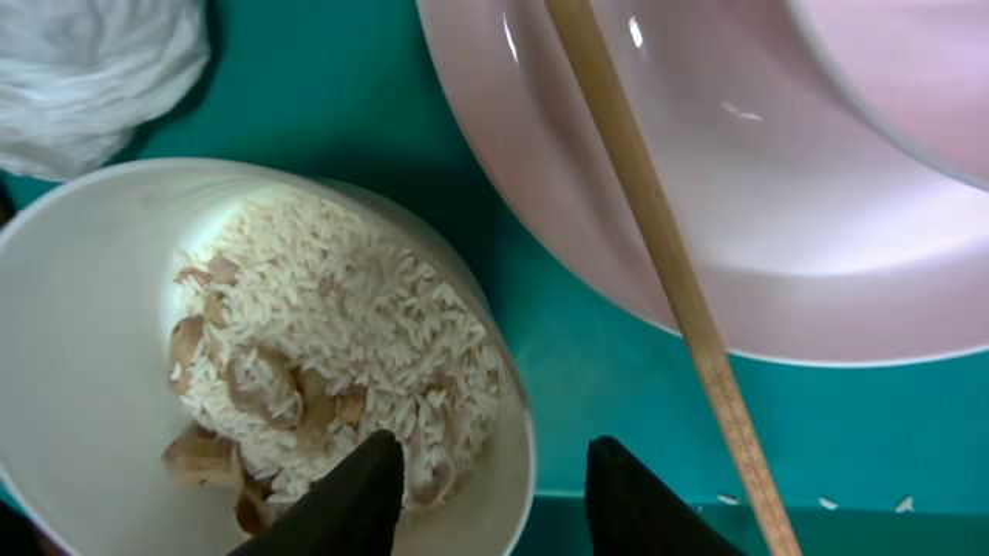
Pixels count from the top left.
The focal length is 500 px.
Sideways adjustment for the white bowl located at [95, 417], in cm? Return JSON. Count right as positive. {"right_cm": -9.7}
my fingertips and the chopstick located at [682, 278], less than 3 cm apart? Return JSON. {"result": false}
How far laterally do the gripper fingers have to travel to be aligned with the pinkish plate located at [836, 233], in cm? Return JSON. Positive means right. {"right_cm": 8.2}
